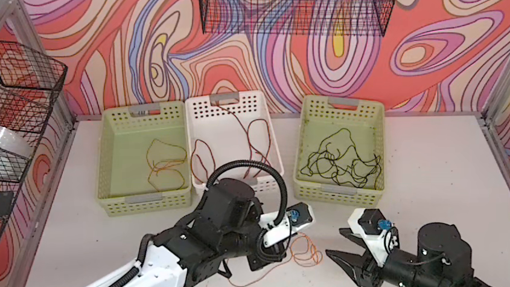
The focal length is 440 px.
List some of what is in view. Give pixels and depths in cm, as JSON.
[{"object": "orange cable", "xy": [168, 169], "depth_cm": 109.7}]
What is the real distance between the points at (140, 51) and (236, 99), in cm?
27.9
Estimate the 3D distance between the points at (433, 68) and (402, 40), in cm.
13.6
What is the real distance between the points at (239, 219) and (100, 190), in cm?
46.8
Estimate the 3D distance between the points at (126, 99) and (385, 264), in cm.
85.3
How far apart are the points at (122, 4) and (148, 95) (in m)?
0.265
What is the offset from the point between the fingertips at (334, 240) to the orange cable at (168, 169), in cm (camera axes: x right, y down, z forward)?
-36.1, -11.9, 31.5
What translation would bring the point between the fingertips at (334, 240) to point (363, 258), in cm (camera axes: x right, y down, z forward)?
3.1, 1.4, -8.2
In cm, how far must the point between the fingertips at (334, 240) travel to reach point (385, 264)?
11.1
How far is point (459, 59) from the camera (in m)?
1.164
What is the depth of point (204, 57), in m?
1.144
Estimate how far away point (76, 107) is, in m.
1.240
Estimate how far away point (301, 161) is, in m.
1.131
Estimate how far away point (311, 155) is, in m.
1.137
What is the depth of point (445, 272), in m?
0.612
